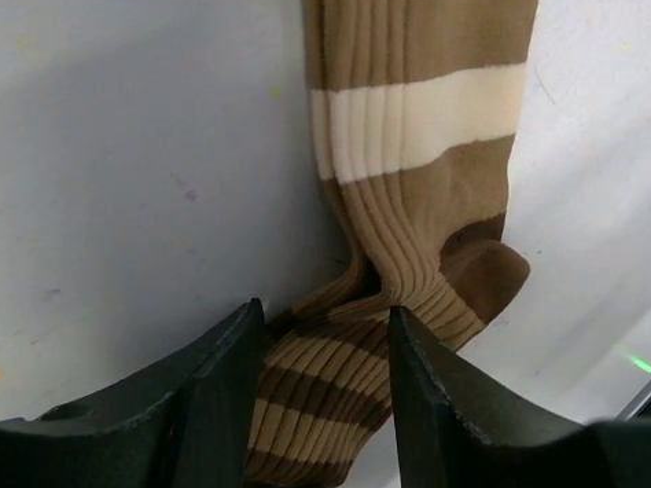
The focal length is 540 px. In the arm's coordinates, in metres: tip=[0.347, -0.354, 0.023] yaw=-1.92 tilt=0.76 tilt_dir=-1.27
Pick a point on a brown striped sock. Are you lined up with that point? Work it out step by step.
Brown striped sock: at (420, 6)
Spot straight below the gripper: (310, 305)
Error right in the picture ≈ 0.030 m
Error up in the picture ≈ 0.078 m
Picture right, in the arm's axes = (cos(yaw), sin(yaw)) = (cos(-1.92), sin(-1.92)) = (-0.342, -0.940)
Picture up, in the arm's axes = (-sin(yaw), cos(yaw)) = (0.940, -0.342)
Move = error right × picture right + error up × picture up = 0.030 × (-0.342, -0.940) + 0.078 × (0.940, -0.342) = (0.063, -0.055) m
Target = tip + move = (0.347, -0.354) + (0.063, -0.055) = (0.410, -0.409) m
Distance to move = √(0.063² + (-0.055)²) = 0.084 m
Lined up (within 0.02 m)? 0.084 ≥ 0.02, so no
